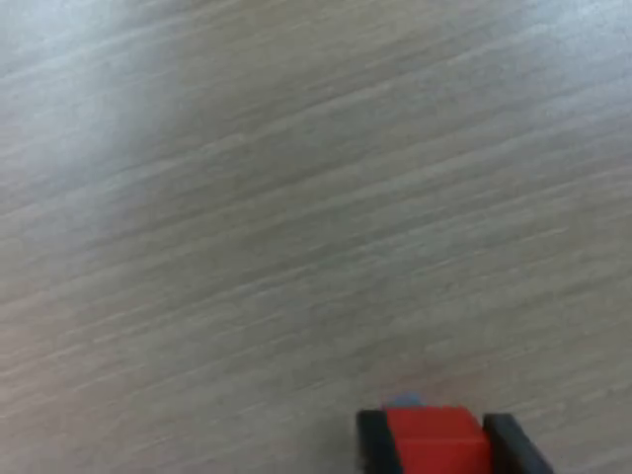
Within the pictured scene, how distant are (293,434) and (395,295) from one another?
0.050 meters

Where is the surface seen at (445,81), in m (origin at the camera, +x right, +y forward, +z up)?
(0.037, 0.170, 0.044)

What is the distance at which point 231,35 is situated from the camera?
6.69 inches

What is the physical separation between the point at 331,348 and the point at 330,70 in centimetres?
7.9

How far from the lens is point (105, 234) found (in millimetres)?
174

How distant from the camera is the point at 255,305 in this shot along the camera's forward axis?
175 millimetres

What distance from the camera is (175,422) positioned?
0.177 meters

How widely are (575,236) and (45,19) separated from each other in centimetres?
16.1

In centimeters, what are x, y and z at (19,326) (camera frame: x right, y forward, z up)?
(-8.5, 17.5, -2.5)

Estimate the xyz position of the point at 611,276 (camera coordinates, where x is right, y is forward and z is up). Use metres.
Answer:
(0.084, 0.174, -0.011)

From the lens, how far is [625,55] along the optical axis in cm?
17.0

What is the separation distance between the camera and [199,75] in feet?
0.560

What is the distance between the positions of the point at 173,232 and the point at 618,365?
133mm

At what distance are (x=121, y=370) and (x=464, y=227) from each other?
0.107 metres

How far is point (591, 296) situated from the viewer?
174 mm

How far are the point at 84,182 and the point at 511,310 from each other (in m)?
0.127

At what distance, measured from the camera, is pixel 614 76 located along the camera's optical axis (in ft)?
0.558

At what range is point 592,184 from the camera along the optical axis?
6.77 inches
